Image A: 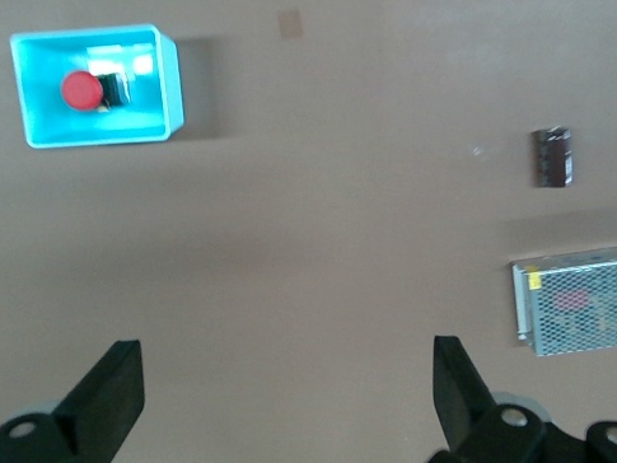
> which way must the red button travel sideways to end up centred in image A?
right
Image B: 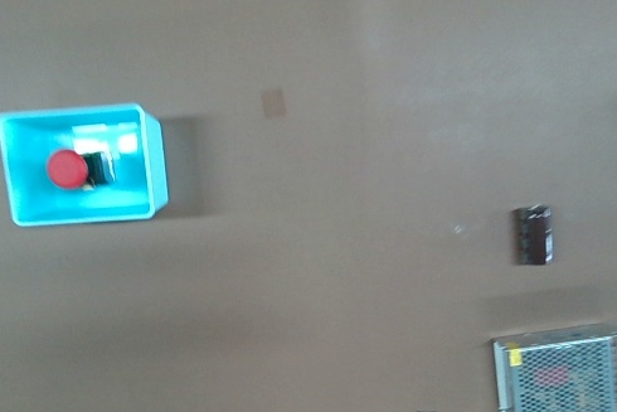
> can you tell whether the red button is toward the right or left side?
left
